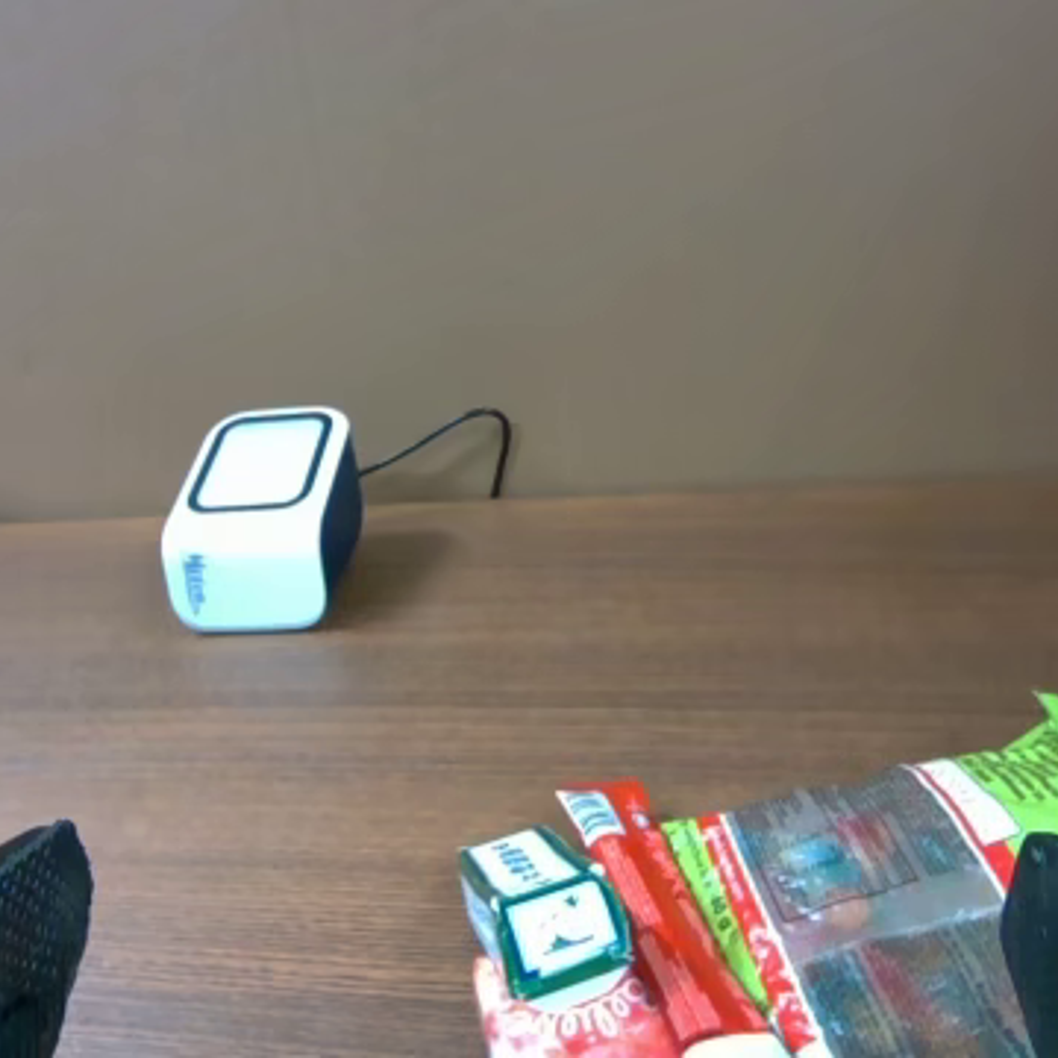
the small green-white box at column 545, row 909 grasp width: 0.042 metres.
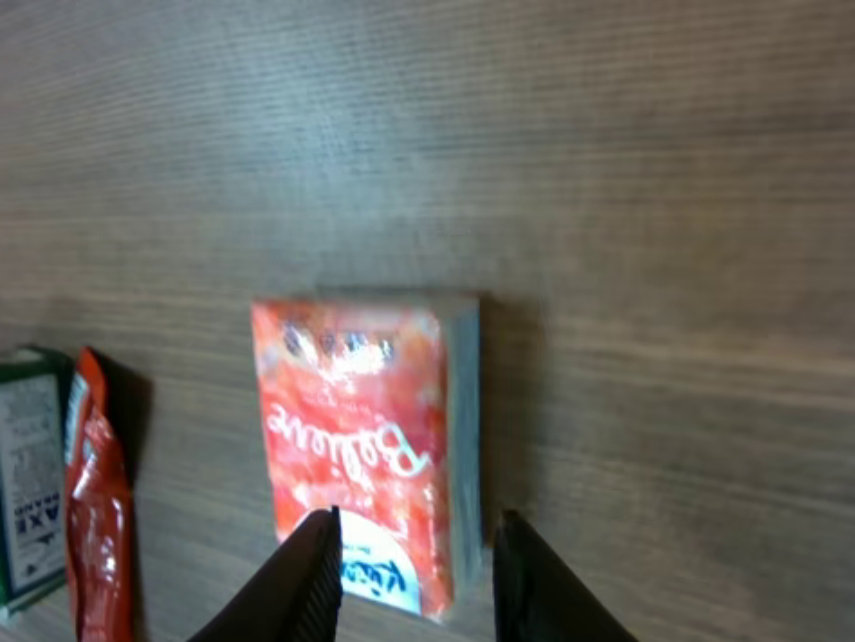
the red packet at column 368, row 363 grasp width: 0.050 metres.
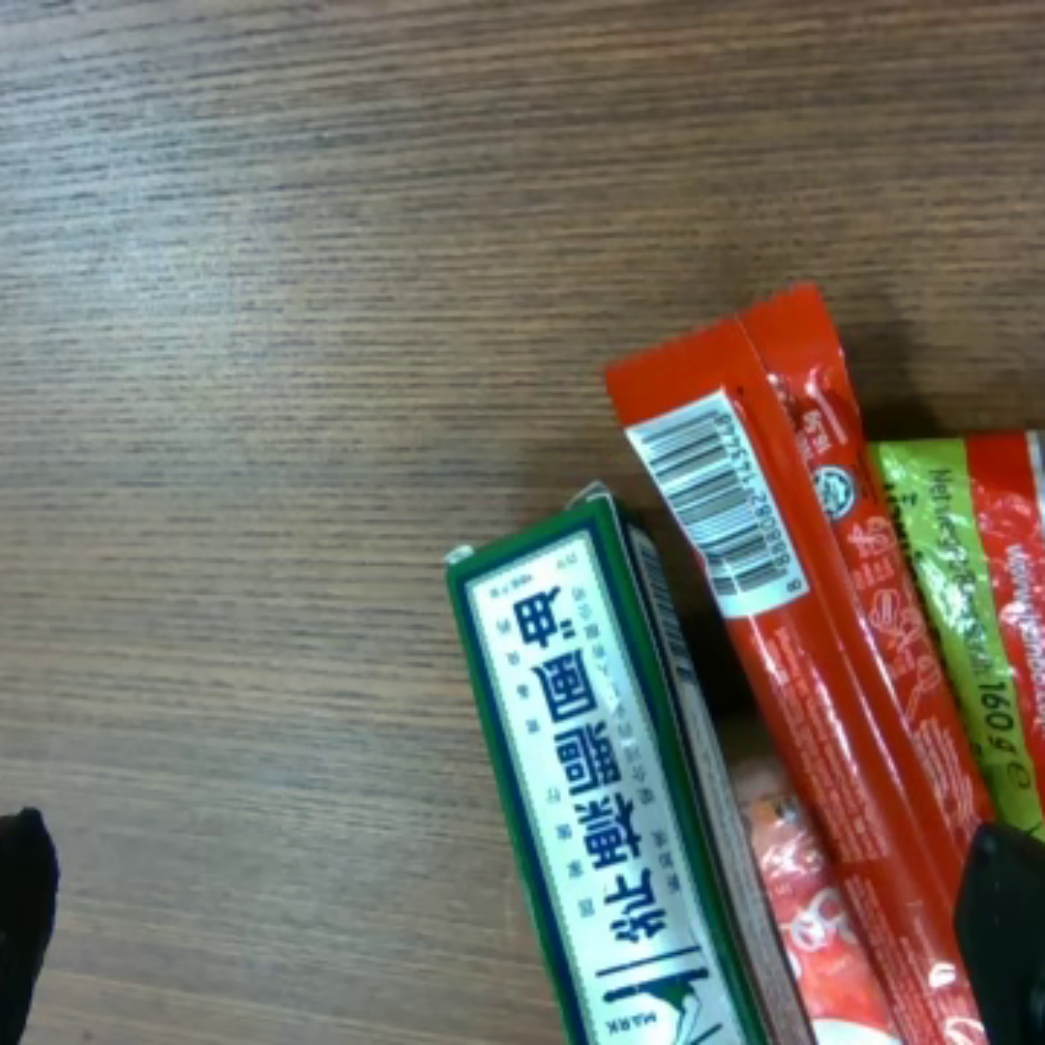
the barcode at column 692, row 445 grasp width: 0.014 metres.
